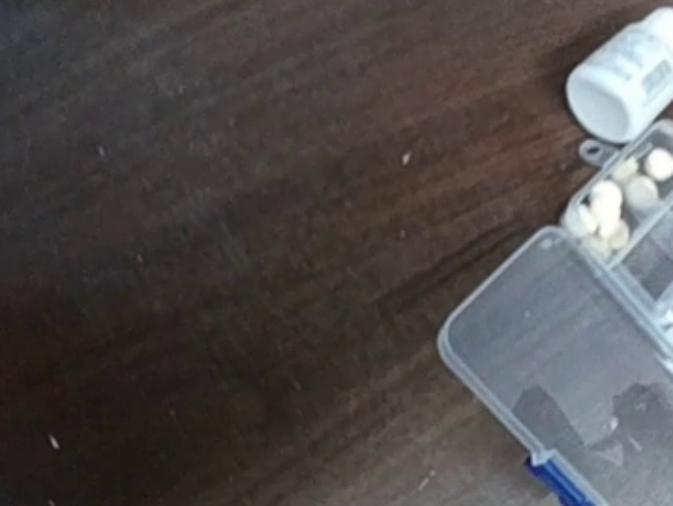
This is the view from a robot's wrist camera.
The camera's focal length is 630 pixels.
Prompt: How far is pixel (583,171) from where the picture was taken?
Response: 22.8 cm, roughly.

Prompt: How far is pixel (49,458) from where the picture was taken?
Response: 19.8 cm, roughly.

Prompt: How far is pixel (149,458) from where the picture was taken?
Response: 19.9 cm, roughly.

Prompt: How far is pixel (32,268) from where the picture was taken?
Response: 21.5 cm, roughly.

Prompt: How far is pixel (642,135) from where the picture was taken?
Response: 22.8 cm, roughly.

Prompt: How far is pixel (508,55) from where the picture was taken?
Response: 24.1 cm, roughly.

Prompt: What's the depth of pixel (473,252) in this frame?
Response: 21.9 cm.

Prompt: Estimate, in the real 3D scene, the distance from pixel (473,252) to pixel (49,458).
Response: Somewhere around 16.7 cm.

